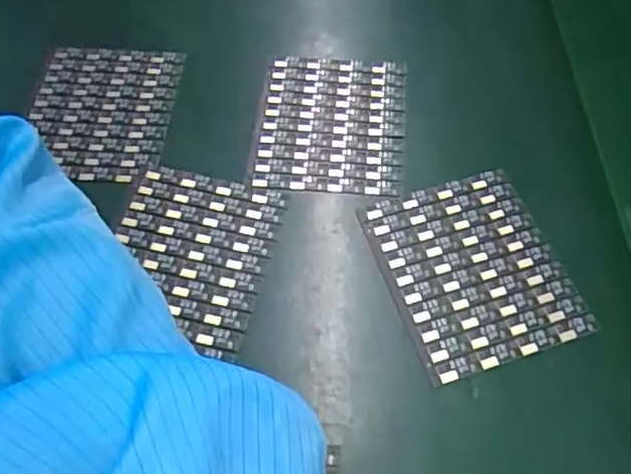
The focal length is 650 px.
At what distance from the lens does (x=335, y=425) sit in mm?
285

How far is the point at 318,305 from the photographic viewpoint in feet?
1.037

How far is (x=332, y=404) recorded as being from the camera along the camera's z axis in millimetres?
290

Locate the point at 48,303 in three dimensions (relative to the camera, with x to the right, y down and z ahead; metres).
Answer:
(-0.100, 0.025, 0.249)

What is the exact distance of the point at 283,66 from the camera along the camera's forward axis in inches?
15.95

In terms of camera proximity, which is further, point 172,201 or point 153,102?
point 153,102

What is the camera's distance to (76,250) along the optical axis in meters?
0.258

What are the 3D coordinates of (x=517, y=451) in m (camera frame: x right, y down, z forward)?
(0.086, 0.090, 0.277)

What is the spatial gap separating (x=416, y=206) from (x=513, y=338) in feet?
0.278

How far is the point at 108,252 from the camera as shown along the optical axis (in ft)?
0.871

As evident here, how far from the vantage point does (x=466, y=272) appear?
323 mm

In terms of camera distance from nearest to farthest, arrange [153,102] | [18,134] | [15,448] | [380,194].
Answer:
[15,448]
[18,134]
[380,194]
[153,102]

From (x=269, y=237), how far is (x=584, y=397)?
16.6cm

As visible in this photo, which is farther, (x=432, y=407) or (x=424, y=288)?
(x=424, y=288)

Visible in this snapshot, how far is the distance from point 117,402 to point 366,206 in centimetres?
17.1

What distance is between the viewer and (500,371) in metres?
0.295

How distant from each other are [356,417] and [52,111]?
0.815 feet

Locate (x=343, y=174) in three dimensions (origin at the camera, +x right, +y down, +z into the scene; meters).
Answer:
(0.015, -0.034, 0.357)

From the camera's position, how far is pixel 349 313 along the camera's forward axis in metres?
0.312

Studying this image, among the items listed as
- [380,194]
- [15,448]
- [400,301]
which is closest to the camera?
[15,448]

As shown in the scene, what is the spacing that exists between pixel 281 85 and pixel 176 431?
0.238 m

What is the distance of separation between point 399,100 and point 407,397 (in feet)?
0.600

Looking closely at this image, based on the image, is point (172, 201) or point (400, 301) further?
point (172, 201)
